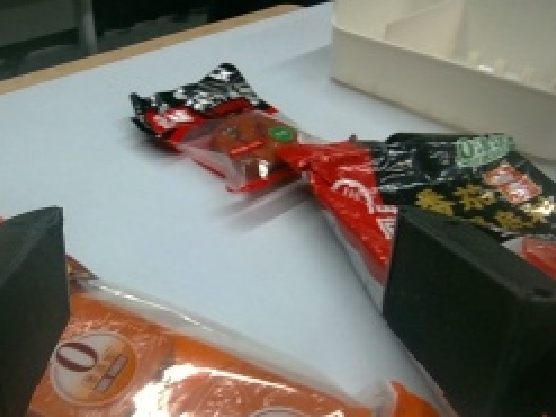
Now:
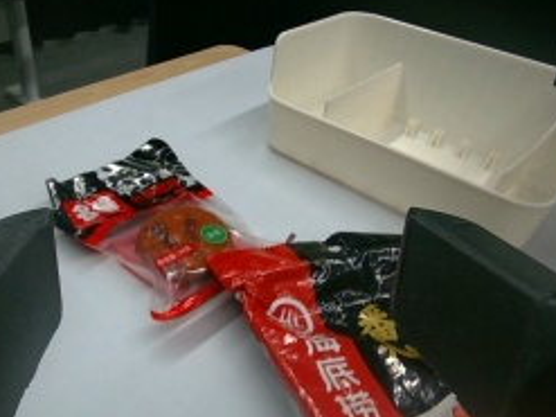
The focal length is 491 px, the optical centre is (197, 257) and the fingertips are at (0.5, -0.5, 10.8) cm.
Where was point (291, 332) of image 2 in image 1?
[353, 200]
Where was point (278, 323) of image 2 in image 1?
[341, 195]
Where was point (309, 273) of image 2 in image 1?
[370, 159]
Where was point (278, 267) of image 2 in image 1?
[340, 153]
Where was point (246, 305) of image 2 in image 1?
[312, 181]
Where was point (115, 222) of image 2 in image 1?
[192, 127]
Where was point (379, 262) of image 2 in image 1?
[437, 155]
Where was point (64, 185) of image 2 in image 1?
[145, 101]
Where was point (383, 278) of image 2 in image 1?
[442, 167]
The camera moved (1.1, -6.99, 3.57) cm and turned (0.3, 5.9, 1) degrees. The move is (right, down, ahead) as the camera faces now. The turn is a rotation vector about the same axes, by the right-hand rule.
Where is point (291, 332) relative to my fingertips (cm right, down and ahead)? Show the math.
Match in image 1: (353, 200)
Lens distortion: small
Corrected for the turn = (353, 200) rotated by (-0.3, -5.9, -1) degrees = (298, 202)
Shift in y = 202 - 332 = -130 px
Pixels from centre = 202 - 257 = -55 px
Depth = (focal length · move down - pixels from centre · move ahead) / shift = (491 · (-6.99) - (-55) · 3.57) / (-130) = (-3432.09 - (-196.35)) / (-130) = -3235.74 / (-130) = 24.9 cm
Right of the camera = (x - centre x) · depth / focal length = (291 - 197) · 24.9 / 491 = 4.8 cm
Down from the camera = (y - centre y) · depth / focal length = (332 - 257) · 24.9 / 491 = 3.8 cm
From the fingertips = (right, down, depth) - fingertips = (4.8, 3.8, 24.9) - (0.5, -0.5, 10.8) = (4.3, 4.3, 14.1) cm
Is that point where the fingertips would close? no
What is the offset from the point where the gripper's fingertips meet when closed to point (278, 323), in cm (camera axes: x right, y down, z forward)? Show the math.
Match in image 1: (341, 195)
Lens distortion: small
Corrected for the turn = (341, 195) rotated by (-0.3, -5.9, -1) degrees = (286, 197)
Shift in y = 197 - 323 = -126 px
Pixels from centre = 197 - 257 = -60 px
Depth = (focal length · move down - pixels from centre · move ahead) / shift = (491 · (-6.99) - (-60) · 3.57) / (-126) = (-3432.09 - (-214.2)) / (-126) = -3217.89 / (-126) = 25.5 cm
Right of the camera = (x - centre x) · depth / focal length = (278 - 197) · 25.5 / 491 = 4.2 cm
Down from the camera = (y - centre y) · depth / focal length = (323 - 257) · 25.5 / 491 = 3.4 cm
From the fingertips = (right, down, depth) - fingertips = (4.2, 3.4, 25.5) - (0.5, -0.5, 10.8) = (3.7, 3.9, 14.7) cm
Is that point where the fingertips would close? no
